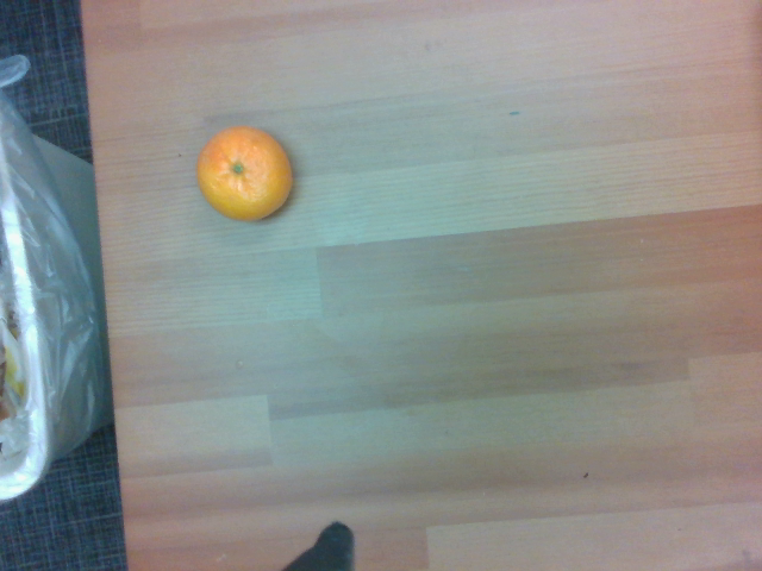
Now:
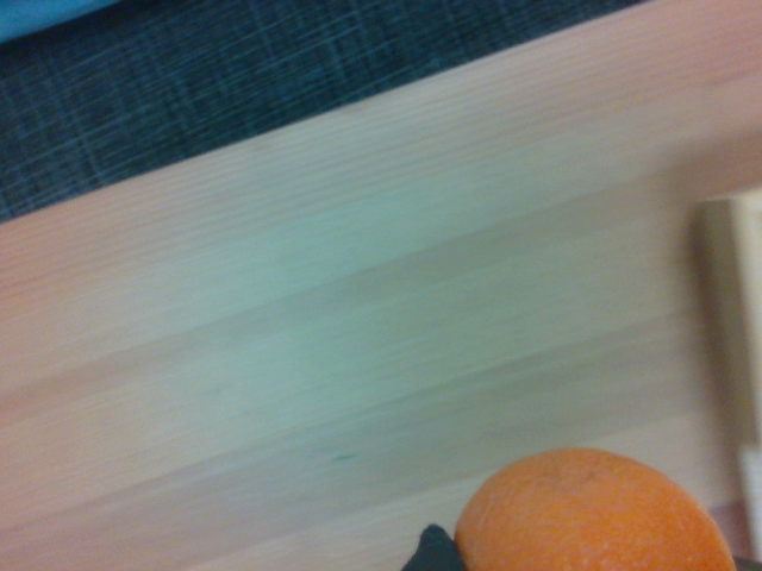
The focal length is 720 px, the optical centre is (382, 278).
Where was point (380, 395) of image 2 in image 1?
[476, 82]
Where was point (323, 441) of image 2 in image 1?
[430, 106]
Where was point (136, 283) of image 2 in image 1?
out of view
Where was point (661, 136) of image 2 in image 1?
out of view
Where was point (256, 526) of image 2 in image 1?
[373, 155]
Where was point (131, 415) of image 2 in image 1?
[307, 63]
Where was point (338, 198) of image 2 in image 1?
out of view
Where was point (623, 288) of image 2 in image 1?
[652, 41]
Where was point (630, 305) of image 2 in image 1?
[655, 53]
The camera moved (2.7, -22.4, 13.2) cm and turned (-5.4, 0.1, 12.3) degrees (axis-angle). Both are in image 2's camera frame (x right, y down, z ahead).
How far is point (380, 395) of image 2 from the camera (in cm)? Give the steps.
Same point in image 1: (476, 82)
Lens distortion: small
Without the rotation = (476, 82) rotated by (5.4, -0.1, -12.3) degrees = (425, -9)
Shift in y = -9 - 395 = -404 px
Pixels from centre = -9 - 278 = -287 px
Depth = (focal length * move down - pixels from centre * move ahead) / shift = (720 * (-22.4) - (-287) * 13.2) / (-404) = (-16128 - (-3788.4)) / (-404) = -12339.6 / (-404) = 30.5 cm
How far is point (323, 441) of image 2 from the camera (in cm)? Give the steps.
Same point in image 1: (430, 106)
Lens distortion: small
Without the rotation = (430, 106) rotated by (5.4, -0.1, -12.3) degrees = (384, 27)
Shift in y = 27 - 441 = -414 px
Pixels from centre = 27 - 278 = -251 px
Depth = (focal length * move down - pixels from centre * move ahead) / shift = (720 * (-22.4) - (-251) * 13.2) / (-414) = (-16128 - (-3313.2)) / (-414) = -12814.8 / (-414) = 31.0 cm
